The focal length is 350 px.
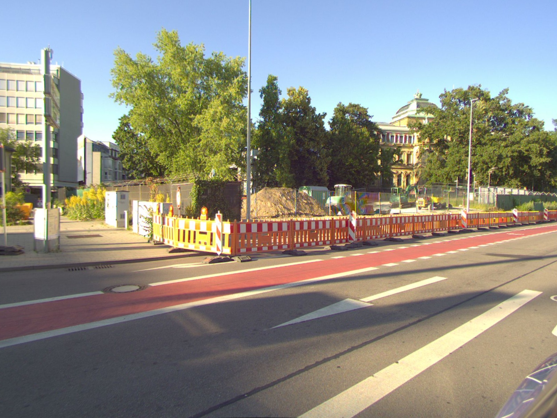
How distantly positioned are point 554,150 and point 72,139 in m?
96.0

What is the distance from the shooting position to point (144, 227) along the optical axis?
12.9m

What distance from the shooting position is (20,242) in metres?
11.2

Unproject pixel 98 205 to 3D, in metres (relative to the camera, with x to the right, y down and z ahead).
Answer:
(-12.12, -0.21, 22.65)

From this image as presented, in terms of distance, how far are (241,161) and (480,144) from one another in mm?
43705

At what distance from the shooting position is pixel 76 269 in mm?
7980

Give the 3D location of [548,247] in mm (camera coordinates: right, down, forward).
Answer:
(9496, 1293, 12730)

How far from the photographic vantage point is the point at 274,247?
10878 millimetres

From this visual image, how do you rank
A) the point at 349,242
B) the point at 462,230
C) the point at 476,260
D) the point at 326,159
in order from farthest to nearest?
the point at 326,159 > the point at 462,230 > the point at 349,242 > the point at 476,260

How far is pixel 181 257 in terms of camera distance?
999 cm

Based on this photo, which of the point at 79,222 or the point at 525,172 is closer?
the point at 79,222

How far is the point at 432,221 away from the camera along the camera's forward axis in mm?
18653

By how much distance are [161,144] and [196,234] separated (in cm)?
3259

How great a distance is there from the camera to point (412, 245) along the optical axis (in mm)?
13206

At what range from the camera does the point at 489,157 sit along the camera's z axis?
60108 millimetres

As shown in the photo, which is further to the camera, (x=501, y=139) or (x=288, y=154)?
(x=501, y=139)

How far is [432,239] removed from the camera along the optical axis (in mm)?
15540

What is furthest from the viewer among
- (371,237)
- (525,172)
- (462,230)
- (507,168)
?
(525,172)

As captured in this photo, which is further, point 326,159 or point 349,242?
point 326,159

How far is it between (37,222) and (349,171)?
152 ft

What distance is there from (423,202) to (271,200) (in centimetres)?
2453

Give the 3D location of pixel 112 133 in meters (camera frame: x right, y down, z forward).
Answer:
(-25.08, -10.98, 50.67)

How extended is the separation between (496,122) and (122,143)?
215 ft
